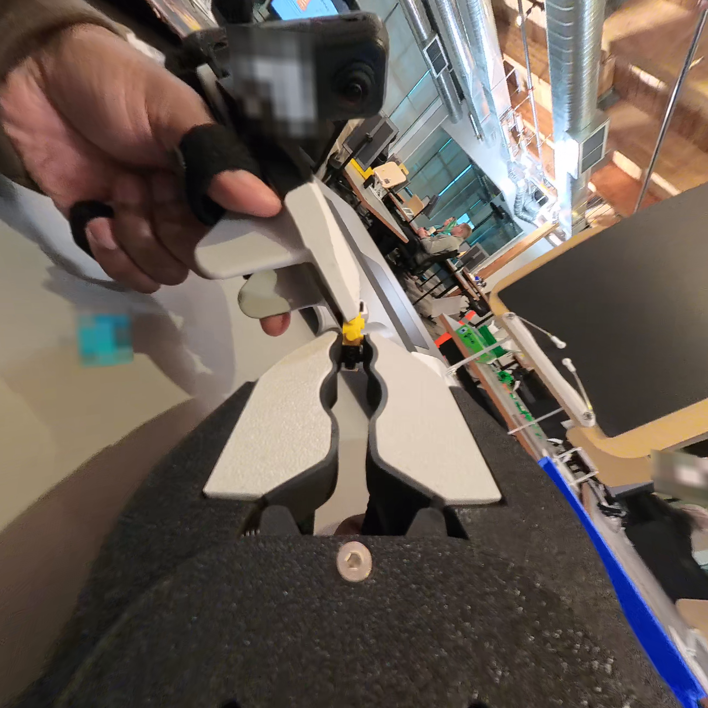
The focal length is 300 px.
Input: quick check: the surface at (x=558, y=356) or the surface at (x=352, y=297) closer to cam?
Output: the surface at (x=352, y=297)
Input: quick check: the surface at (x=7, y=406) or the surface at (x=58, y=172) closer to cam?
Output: the surface at (x=7, y=406)
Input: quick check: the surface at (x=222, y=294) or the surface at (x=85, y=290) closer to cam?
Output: the surface at (x=85, y=290)
